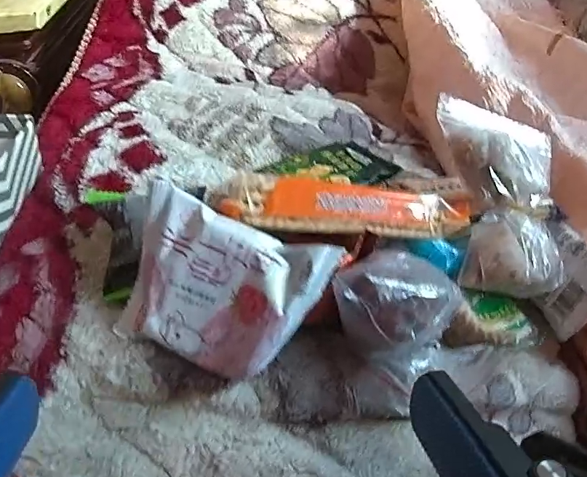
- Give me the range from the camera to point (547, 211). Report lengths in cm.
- Roughly 27.8 cm
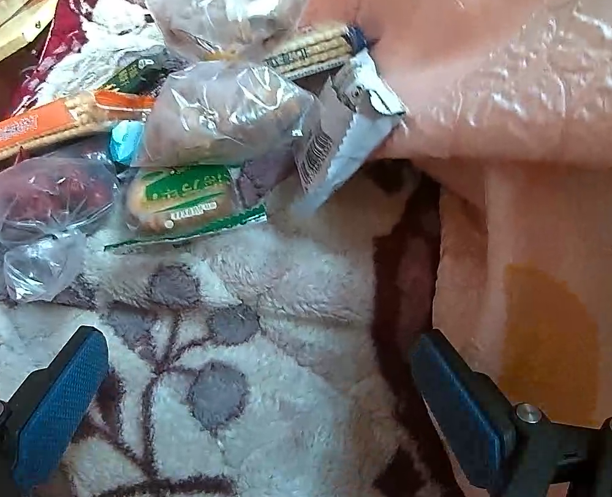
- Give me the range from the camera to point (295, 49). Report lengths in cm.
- Roughly 17.0 cm
